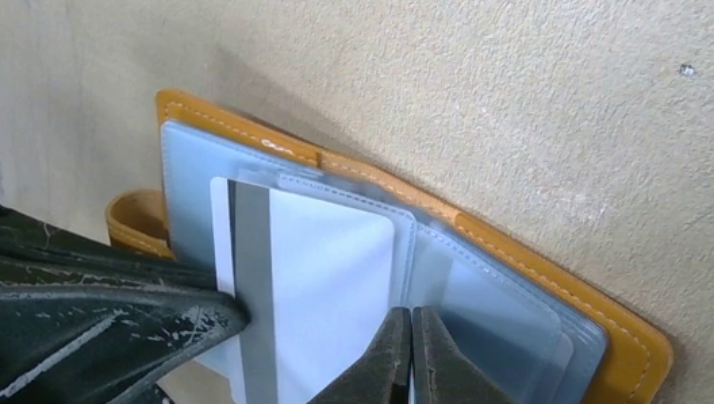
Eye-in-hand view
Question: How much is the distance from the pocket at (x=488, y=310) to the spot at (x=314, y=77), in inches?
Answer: Somewhere around 3.2 in.

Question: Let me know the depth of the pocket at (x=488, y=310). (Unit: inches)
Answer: The pocket at (x=488, y=310) sits about 5.2 in away.

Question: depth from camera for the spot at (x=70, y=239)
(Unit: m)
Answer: The depth is 0.184 m.

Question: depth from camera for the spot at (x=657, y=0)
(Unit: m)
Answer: Depth: 0.100 m.

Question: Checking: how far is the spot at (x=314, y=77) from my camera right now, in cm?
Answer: Roughly 16.8 cm.

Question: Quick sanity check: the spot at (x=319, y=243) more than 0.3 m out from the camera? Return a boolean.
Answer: false

